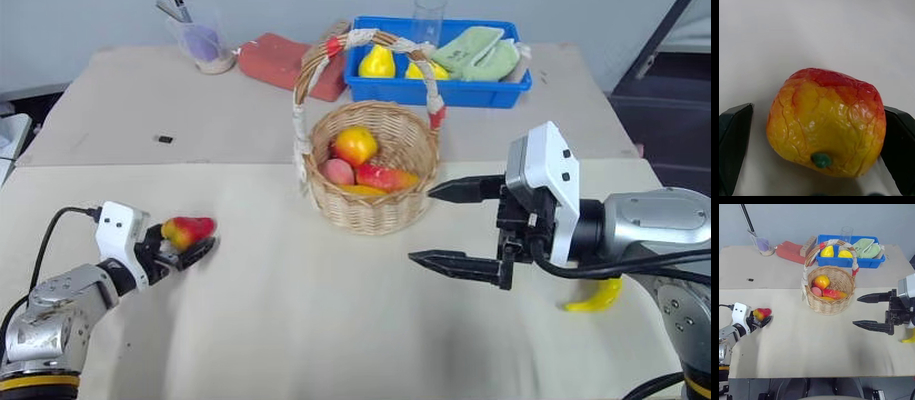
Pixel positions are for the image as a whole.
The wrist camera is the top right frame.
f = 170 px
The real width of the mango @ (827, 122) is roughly 4.9 cm.
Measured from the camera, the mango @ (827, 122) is 6.5 cm away.
